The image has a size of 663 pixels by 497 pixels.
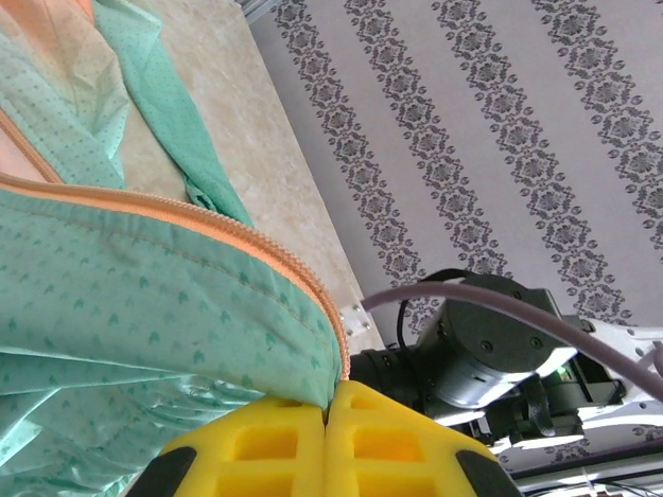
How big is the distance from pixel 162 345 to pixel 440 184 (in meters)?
0.71

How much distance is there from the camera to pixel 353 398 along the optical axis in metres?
0.08

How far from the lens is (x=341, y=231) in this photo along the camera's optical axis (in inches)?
31.77

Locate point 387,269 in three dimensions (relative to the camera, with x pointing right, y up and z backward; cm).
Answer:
(10.4, -4.0, -78.1)

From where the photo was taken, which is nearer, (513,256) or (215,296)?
(215,296)

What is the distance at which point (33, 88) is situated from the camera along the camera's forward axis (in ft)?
0.83

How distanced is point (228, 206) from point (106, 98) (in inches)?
5.55

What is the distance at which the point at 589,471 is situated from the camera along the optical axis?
25.93 inches

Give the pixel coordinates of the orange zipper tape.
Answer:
(202, 223)

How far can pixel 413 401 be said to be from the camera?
267 millimetres

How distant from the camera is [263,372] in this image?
0.08 m

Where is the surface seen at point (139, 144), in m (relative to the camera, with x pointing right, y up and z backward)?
(-0.175, 0.095, -0.376)

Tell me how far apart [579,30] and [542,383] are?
618mm

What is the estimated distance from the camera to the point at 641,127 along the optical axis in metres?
0.63

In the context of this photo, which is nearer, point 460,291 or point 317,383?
point 317,383

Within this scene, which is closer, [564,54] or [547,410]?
[547,410]

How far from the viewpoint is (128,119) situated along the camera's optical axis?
1.239ft

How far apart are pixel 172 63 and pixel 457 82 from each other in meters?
0.47
